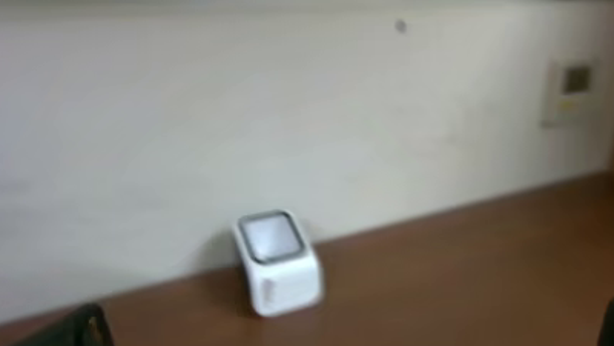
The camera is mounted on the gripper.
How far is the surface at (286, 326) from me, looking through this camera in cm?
62.8 centimeters
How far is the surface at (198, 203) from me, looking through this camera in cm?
70.8 centimeters
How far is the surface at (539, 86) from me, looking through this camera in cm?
90.1 centimeters
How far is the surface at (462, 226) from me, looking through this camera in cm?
84.3 centimeters
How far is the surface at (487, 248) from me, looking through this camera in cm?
77.9 centimeters
